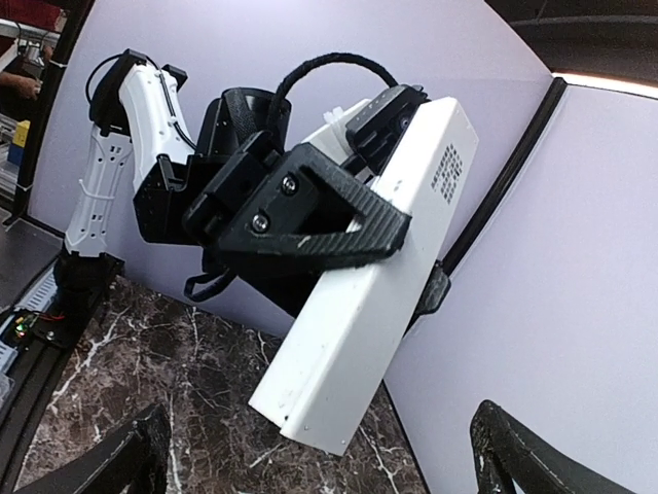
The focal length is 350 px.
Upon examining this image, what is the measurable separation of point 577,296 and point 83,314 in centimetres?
89.3

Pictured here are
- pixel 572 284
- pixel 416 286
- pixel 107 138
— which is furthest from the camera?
pixel 572 284

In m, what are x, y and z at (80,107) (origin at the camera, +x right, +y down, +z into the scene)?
(-0.483, -0.284, 0.562)

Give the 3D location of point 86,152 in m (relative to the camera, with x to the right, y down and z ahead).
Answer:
(-0.484, -0.197, 0.606)

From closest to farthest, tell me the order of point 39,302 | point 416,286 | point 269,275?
point 416,286
point 269,275
point 39,302

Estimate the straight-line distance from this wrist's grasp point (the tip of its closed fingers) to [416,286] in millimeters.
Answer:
59

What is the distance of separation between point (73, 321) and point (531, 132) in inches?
42.20

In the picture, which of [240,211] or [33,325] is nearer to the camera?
[240,211]

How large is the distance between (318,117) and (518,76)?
51.6cm

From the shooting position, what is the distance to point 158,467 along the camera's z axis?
0.269 feet

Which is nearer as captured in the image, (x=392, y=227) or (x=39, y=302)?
(x=392, y=227)

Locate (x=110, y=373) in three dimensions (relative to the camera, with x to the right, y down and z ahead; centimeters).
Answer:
(-33.7, 20.1, 47.5)

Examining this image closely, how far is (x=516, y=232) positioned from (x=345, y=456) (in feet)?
1.982

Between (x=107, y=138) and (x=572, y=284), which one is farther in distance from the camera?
(x=572, y=284)

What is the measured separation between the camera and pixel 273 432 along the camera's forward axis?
22.14 inches

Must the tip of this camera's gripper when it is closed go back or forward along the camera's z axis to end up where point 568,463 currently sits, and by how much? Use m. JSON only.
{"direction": "back", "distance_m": 0.040}

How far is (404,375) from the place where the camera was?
859 mm

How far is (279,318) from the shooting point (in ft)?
2.784

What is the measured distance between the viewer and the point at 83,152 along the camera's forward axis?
1.982ft

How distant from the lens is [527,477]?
60mm

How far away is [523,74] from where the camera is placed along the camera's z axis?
0.697 m

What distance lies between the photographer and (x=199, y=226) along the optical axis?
16.2 centimetres

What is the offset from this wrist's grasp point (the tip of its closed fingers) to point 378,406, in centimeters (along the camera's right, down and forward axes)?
(14.2, 32.8, 68.9)

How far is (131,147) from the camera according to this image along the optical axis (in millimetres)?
431

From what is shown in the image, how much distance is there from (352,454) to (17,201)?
897mm

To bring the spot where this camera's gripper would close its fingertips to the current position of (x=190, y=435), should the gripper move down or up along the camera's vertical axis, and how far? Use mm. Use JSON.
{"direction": "down", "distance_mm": 238}

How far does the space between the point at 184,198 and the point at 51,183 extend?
0.604 metres
